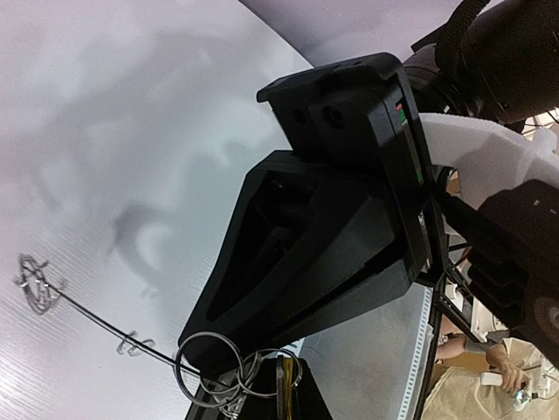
foreground pick, point [424, 163] vs point [300, 356]:
point [424, 163]
foreground pick, point [44, 279] vs point [179, 202]:
point [44, 279]
foreground pick, point [224, 178] vs point [482, 158]:
point [482, 158]
point [413, 70] camera depth (meters):
0.131
range point [424, 163] to point [224, 178] (meters):
0.338
point [300, 356] to point [413, 70] dist (meters):
0.397
true distance point [179, 202] to point [44, 279] (meters):
0.188
